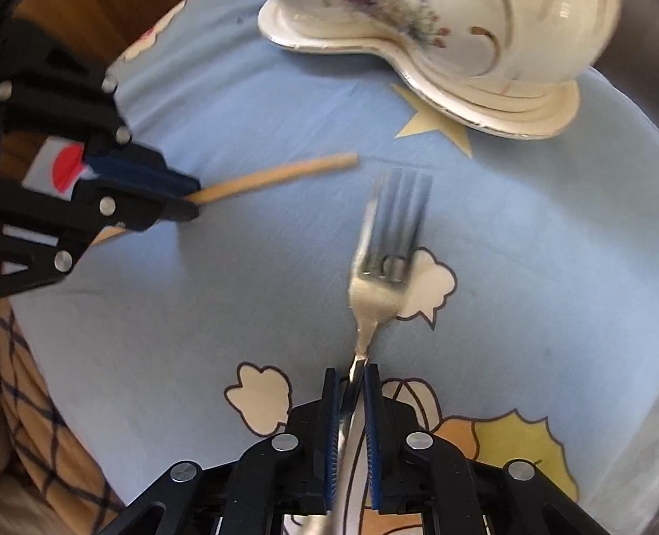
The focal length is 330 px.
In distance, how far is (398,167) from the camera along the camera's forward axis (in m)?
0.141

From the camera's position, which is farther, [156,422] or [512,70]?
[156,422]

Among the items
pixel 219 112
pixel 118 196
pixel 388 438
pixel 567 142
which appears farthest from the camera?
pixel 219 112

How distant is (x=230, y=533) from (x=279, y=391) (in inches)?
3.14

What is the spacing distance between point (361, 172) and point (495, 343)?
9.3 cm

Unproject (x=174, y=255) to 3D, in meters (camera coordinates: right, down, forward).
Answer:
(-0.074, -0.007, 0.145)

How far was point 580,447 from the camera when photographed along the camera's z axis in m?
0.100

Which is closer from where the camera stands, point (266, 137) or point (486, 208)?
point (486, 208)

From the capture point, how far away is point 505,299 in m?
0.122

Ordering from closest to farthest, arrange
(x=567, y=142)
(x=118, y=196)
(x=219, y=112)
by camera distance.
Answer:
(x=118, y=196), (x=567, y=142), (x=219, y=112)

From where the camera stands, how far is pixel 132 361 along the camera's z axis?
0.447 ft

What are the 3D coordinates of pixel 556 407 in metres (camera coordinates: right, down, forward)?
(0.097, 0.058, 0.107)

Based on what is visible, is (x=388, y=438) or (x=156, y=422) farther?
(x=156, y=422)

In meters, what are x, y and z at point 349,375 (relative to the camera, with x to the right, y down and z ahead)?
(0.008, 0.042, 0.124)

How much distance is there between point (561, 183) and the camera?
12.9 cm

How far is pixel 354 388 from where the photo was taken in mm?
122

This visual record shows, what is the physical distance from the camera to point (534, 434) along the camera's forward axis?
106mm

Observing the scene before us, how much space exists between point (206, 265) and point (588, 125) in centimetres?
21.4

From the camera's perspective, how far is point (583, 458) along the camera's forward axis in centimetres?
9.8

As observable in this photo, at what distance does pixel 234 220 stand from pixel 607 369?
0.612 ft

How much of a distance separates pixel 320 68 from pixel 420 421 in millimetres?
180

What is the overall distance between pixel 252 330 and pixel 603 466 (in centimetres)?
18.0

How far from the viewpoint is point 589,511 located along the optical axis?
0.089 m
